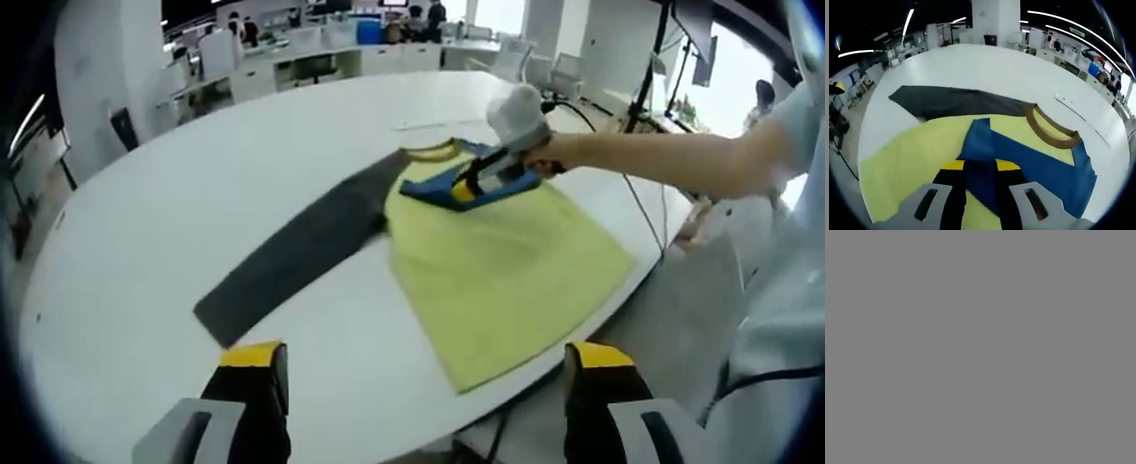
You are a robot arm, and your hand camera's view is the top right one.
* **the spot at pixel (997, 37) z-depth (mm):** 1981
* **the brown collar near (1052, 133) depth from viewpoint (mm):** 157
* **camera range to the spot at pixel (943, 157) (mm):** 133
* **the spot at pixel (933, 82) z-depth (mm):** 309
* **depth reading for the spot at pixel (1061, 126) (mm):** 169
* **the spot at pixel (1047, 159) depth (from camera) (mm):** 125
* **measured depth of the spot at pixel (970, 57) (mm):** 538
